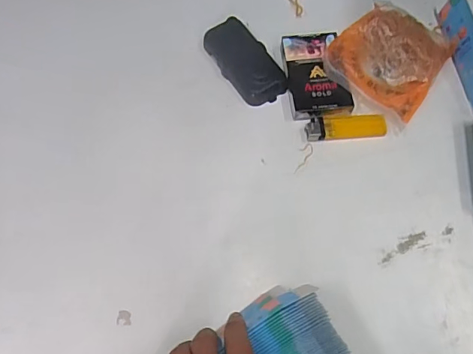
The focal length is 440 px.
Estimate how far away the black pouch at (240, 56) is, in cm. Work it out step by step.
Endpoints: (216, 25), (274, 101)
Real span ≈ 10.5 cm
Span in pixels = sqrt((274 - 216)^2 + (101 - 25)^2) = 96 px
Depth = focal length * real span / span in pixels = 440 * 10.5 / 96 = 48.1 cm
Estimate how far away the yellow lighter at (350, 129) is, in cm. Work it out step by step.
Endpoints: (304, 129), (386, 123)
Real span ≈ 8.5 cm
Span in pixels = sqrt((386 - 304)^2 + (129 - 123)^2) = 82 px
Depth = focal length * real span / span in pixels = 440 * 8.5 / 82 = 45.6 cm
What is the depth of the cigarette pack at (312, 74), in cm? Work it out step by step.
Endpoints: (309, 34), (323, 114)
Real span ≈ 8.8 cm
Span in pixels = sqrt((323 - 309)^2 + (114 - 34)^2) = 81 px
Depth = focal length * real span / span in pixels = 440 * 8.8 / 81 = 47.8 cm
